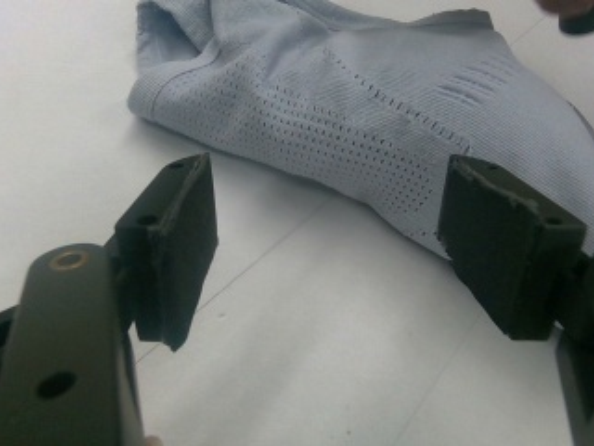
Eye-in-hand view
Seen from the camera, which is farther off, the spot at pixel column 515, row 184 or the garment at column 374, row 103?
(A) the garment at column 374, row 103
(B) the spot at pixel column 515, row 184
A
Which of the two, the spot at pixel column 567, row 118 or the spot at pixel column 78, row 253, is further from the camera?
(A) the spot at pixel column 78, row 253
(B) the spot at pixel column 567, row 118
B
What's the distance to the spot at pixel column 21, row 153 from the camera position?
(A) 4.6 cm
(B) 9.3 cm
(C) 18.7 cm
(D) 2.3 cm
C
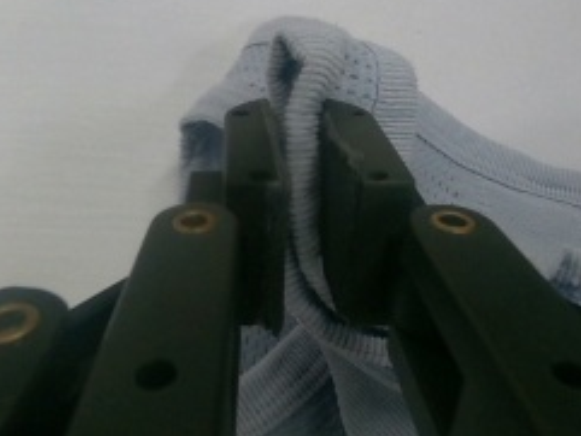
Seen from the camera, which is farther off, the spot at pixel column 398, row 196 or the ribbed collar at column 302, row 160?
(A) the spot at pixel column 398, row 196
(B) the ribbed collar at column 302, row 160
B
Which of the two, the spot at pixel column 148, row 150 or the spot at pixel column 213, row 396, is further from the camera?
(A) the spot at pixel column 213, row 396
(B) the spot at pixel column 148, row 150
B
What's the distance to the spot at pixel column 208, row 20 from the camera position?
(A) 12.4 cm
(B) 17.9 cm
B
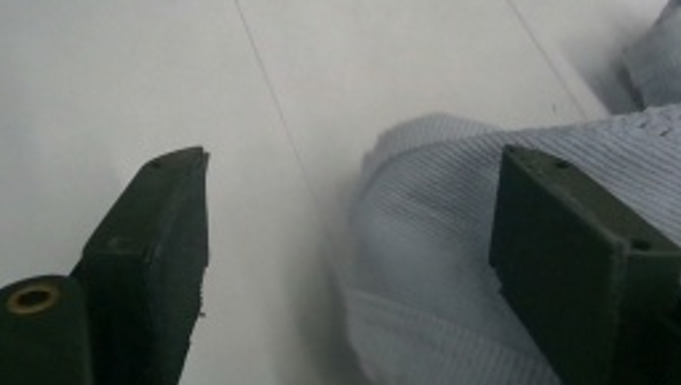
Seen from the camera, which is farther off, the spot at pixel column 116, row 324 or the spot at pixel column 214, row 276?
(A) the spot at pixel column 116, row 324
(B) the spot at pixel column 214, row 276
B
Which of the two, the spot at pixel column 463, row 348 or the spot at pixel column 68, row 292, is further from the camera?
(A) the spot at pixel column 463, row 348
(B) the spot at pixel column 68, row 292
A
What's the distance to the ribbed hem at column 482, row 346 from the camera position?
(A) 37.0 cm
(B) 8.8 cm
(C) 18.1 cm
B
